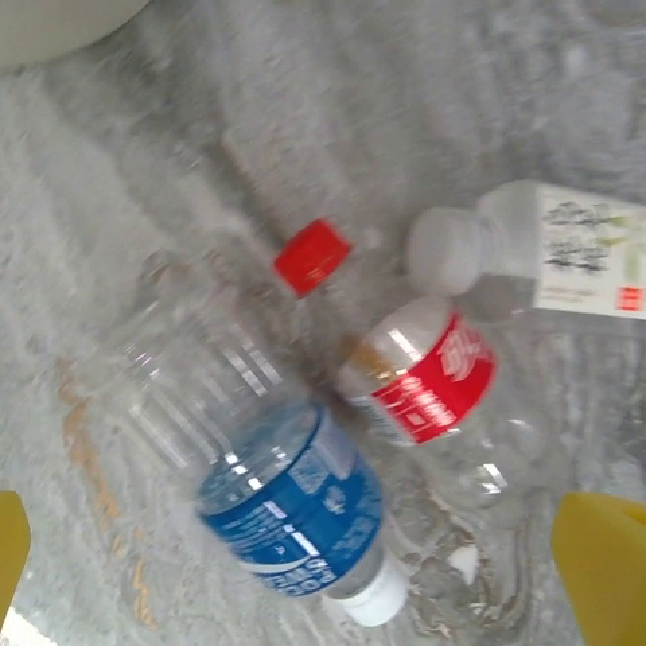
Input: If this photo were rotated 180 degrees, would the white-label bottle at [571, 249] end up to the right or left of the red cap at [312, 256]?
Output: Left.
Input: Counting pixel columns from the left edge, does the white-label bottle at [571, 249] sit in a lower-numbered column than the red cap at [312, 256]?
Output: No.
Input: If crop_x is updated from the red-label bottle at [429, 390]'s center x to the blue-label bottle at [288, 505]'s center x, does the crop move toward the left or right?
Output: Left.
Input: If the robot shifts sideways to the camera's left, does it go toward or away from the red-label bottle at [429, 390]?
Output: Away from.
